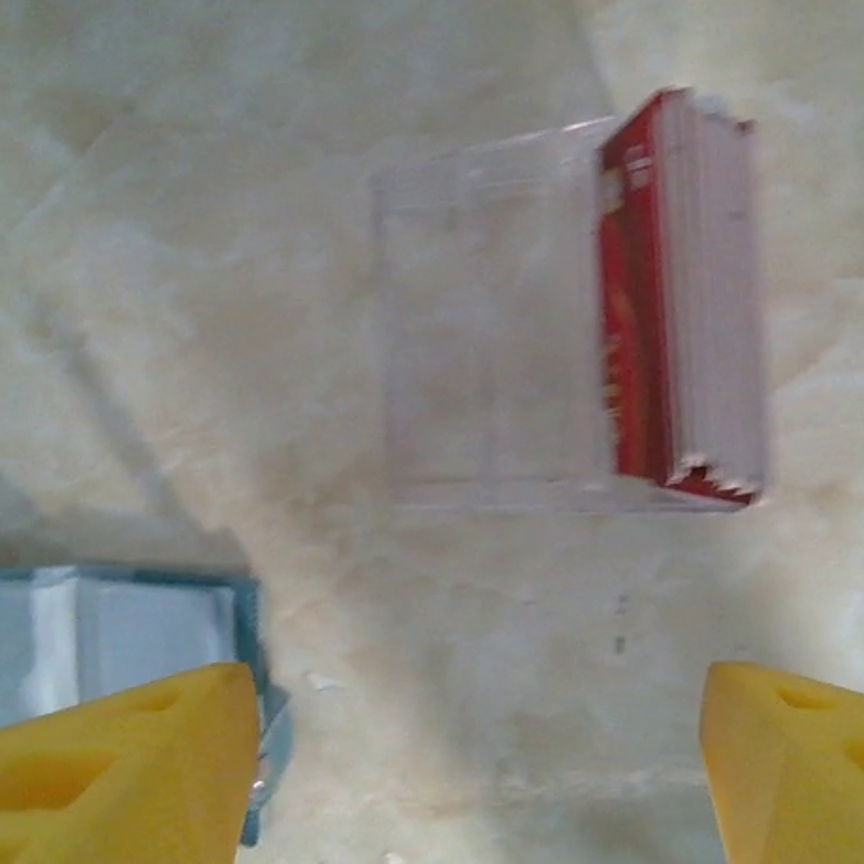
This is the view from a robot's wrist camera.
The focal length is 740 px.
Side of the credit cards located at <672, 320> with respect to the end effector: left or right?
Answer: I'd say right.
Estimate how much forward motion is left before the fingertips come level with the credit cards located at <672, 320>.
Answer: Still 9cm.
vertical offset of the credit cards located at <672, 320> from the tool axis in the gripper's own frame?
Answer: Move the gripper 2cm up.
